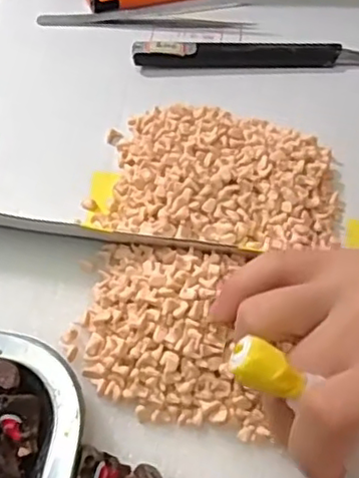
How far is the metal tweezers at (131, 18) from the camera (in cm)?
38.9
